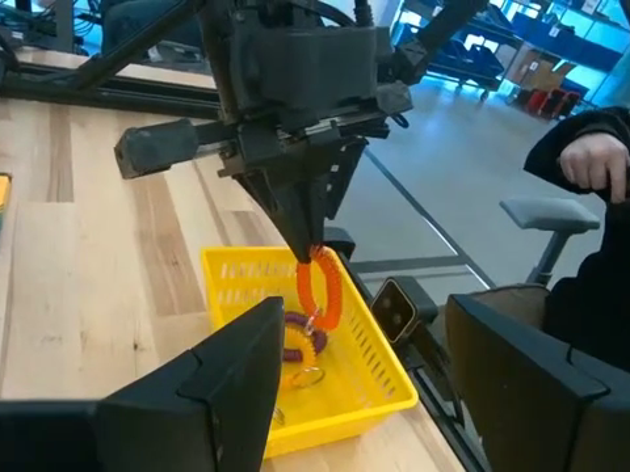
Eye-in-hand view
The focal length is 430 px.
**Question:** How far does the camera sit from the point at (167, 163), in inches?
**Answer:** 8.3 inches

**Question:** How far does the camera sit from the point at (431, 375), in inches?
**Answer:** 13.7 inches

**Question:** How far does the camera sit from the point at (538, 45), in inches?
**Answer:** 188.6 inches

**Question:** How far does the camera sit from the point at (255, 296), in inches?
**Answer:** 14.1 inches

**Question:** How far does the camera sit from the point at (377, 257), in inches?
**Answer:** 78.4 inches

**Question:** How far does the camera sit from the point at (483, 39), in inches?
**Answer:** 185.8 inches

